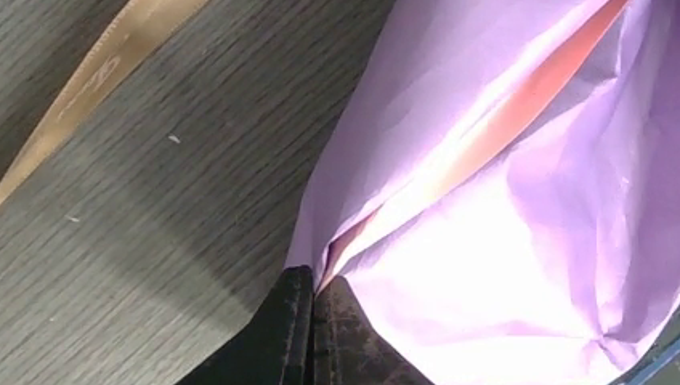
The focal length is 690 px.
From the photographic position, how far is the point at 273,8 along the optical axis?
0.179m

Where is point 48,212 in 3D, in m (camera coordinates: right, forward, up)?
(-0.077, 0.180, -0.005)

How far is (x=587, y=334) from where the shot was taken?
18.9 cm

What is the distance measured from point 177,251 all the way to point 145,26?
0.069 m

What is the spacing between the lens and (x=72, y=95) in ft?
0.542

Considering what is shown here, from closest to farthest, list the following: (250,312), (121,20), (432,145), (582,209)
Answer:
(432,145), (121,20), (582,209), (250,312)

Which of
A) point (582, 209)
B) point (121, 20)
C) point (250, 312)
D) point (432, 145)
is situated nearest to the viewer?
point (432, 145)

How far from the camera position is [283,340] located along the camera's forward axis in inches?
3.95

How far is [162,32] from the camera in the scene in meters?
0.167

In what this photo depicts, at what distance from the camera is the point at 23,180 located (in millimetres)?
174

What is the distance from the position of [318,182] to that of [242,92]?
2.48 inches

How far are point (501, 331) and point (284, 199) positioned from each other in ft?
0.238

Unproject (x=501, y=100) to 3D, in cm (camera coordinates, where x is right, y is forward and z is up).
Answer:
(2.8, 12.1, 1.6)

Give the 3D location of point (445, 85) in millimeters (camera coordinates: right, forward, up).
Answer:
(18, 119, 18)

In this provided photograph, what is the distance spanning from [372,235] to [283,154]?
0.253ft

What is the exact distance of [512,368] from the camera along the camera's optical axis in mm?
194

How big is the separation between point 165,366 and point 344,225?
123mm

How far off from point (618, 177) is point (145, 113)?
0.120 meters

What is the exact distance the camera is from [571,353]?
0.193m

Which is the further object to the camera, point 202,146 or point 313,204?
point 202,146

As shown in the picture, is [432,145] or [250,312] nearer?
[432,145]

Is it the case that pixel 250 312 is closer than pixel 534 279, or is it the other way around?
pixel 534 279

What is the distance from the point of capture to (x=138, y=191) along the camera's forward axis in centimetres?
18.8
